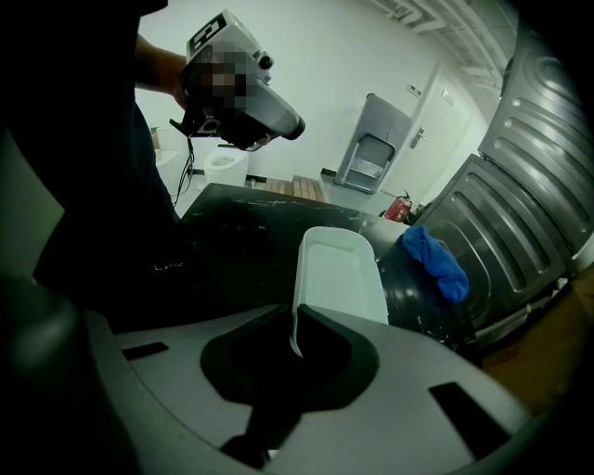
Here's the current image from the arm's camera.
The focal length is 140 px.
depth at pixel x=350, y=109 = 117.7 cm.
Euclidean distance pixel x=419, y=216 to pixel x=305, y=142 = 144.9 cm.
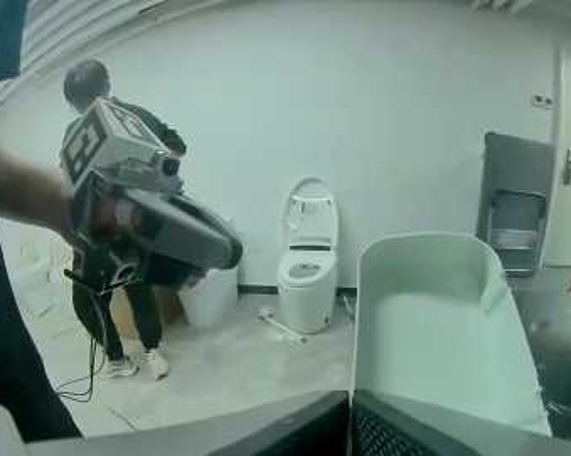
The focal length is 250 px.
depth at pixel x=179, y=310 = 200.3 cm.
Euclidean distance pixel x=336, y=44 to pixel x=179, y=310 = 235.2 cm.
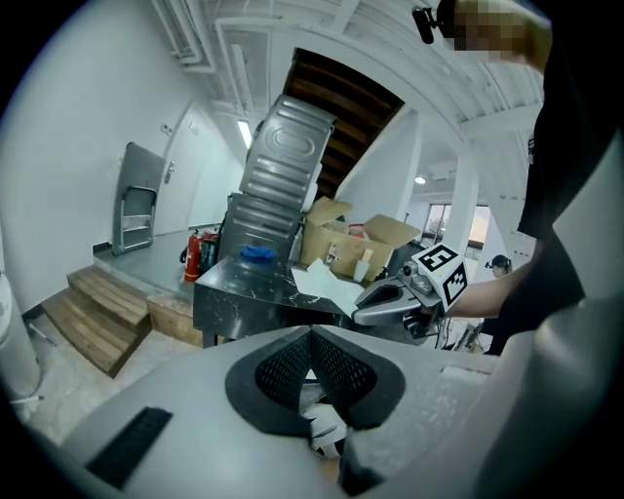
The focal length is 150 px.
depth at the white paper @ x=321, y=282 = 24.3 cm.
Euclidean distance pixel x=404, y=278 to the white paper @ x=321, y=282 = 14.8 cm.
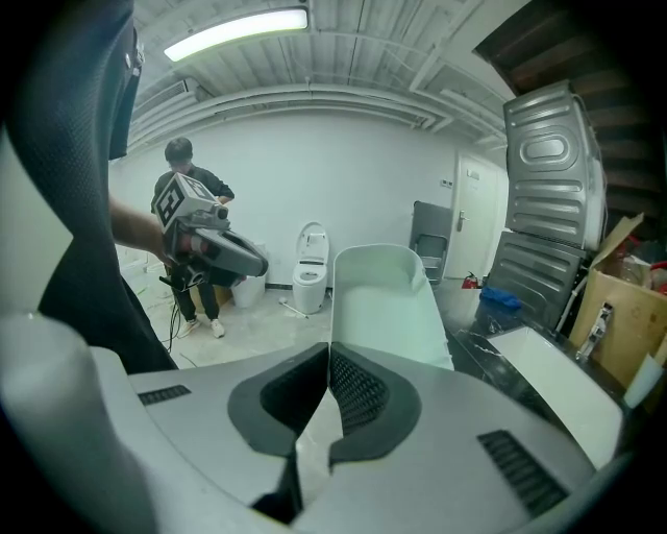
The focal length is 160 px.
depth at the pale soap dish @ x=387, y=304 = 14.9 cm.
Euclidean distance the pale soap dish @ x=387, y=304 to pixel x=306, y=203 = 199.5 cm.
